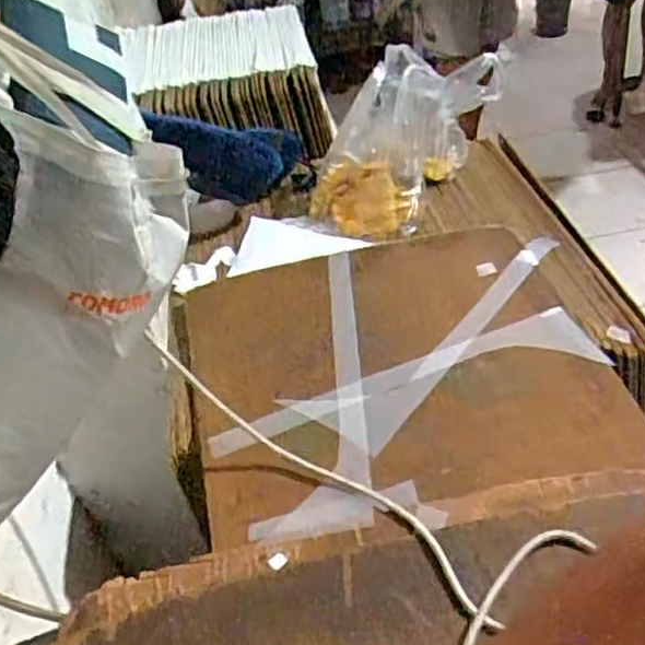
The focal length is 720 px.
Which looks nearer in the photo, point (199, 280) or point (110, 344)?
point (110, 344)

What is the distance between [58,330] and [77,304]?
0.020 m

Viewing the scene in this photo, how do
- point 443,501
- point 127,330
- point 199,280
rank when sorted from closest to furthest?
point 127,330
point 443,501
point 199,280

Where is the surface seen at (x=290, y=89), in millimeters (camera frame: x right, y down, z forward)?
(-69, -524, 1668)

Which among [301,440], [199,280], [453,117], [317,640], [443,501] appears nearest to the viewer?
[317,640]

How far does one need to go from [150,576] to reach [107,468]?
12.96 inches

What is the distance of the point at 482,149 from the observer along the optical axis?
3.764 ft

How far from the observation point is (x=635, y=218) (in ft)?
7.941

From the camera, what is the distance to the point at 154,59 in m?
2.044

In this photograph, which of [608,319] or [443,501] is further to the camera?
[608,319]

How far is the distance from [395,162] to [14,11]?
2.181 ft

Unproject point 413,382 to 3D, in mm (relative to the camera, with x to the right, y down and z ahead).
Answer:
(102, 66, 791)

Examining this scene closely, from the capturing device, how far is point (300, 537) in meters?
0.672

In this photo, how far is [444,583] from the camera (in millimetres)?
603

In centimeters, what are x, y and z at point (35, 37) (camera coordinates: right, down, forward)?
(-17.1, -17.0, 46.0)

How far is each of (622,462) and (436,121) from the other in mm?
628

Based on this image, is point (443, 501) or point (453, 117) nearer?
point (443, 501)

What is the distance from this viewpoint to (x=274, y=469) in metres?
0.728

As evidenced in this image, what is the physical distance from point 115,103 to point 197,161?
68.4cm

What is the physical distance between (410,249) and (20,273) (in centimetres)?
66.6

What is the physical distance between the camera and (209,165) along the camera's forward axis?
1.118 m

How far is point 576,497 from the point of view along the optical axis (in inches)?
25.65

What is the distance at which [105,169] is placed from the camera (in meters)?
0.361
